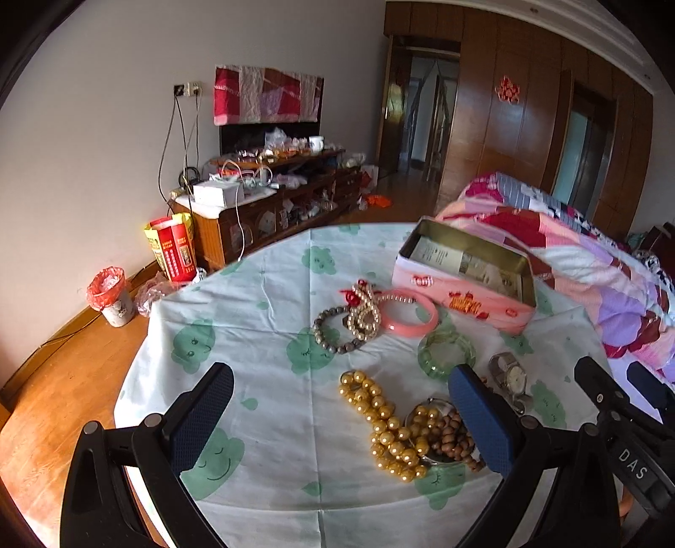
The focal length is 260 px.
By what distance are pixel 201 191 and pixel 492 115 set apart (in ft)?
9.71

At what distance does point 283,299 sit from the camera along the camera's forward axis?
0.966 ft

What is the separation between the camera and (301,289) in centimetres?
31.3

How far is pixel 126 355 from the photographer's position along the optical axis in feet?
2.72

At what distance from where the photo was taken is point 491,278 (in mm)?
368

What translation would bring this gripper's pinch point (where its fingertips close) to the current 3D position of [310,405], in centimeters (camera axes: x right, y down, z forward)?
(-2.4, 6.0, 6.8)

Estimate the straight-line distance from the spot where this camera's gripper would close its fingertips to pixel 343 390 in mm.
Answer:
93

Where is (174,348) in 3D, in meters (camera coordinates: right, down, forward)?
(-0.160, 0.056, 0.210)

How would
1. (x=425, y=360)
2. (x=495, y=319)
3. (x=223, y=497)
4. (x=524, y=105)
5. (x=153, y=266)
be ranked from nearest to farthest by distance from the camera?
(x=223, y=497) → (x=425, y=360) → (x=495, y=319) → (x=153, y=266) → (x=524, y=105)

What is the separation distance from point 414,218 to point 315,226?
38.17 inches

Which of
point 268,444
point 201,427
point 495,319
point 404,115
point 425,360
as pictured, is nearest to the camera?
point 201,427

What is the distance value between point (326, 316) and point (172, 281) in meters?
1.22

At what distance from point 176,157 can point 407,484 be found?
1.56 m

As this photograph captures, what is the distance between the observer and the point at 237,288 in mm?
297

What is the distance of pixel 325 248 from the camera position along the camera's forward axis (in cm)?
38.8

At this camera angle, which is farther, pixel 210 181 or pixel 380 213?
pixel 380 213

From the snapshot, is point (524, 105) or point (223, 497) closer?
point (223, 497)

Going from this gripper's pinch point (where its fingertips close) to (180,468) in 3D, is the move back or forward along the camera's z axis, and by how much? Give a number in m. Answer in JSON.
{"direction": "back", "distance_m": 0.076}

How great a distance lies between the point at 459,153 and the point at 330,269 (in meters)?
3.03

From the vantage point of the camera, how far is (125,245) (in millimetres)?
1006

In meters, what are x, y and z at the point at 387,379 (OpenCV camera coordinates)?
(0.044, 0.082, 0.227)

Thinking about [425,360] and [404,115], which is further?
[404,115]

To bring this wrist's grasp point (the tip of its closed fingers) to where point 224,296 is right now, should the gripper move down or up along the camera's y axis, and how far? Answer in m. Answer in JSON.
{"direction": "up", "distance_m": 0.029}

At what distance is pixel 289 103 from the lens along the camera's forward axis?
1351 millimetres

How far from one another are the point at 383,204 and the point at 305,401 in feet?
7.80

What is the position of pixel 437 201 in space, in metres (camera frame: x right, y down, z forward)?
(1.158, -1.060, 2.810)

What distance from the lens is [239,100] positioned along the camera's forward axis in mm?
1048
